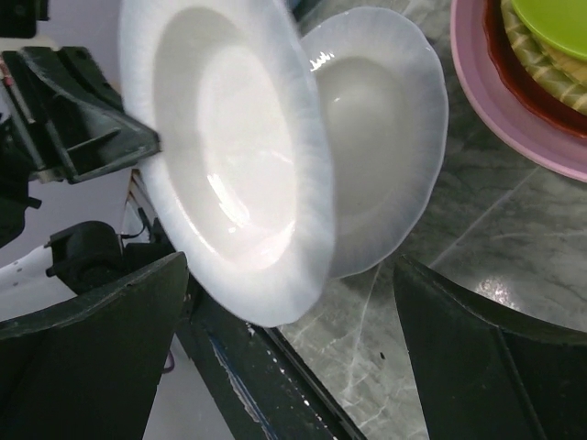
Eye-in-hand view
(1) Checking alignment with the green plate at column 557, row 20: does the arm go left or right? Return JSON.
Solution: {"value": "right"}
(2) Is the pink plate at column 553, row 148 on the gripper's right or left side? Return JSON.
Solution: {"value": "right"}
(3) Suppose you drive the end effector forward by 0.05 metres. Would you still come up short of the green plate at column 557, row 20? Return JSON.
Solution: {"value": true}
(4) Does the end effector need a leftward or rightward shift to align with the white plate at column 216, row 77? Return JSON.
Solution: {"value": "left"}
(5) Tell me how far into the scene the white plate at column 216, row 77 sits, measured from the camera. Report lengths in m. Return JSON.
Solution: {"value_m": 0.214}
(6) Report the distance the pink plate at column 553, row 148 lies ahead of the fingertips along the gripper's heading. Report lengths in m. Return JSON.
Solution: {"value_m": 0.043}
